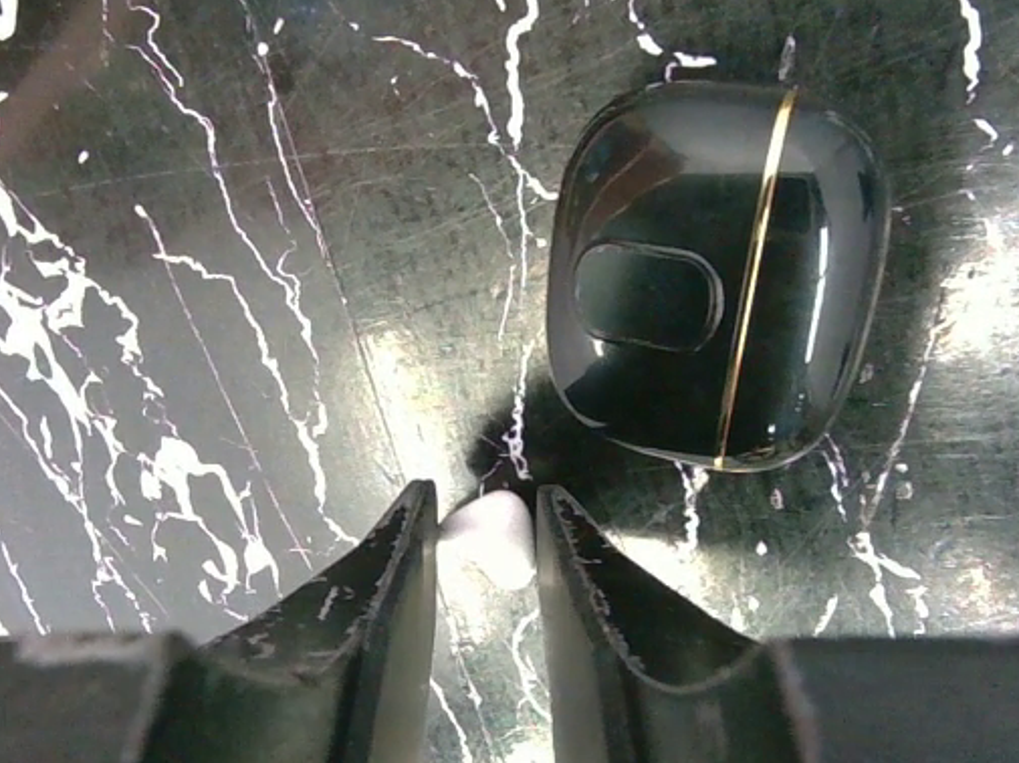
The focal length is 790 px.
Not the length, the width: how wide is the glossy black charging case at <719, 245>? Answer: 44 mm.
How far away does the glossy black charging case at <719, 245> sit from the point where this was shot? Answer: 100 mm.
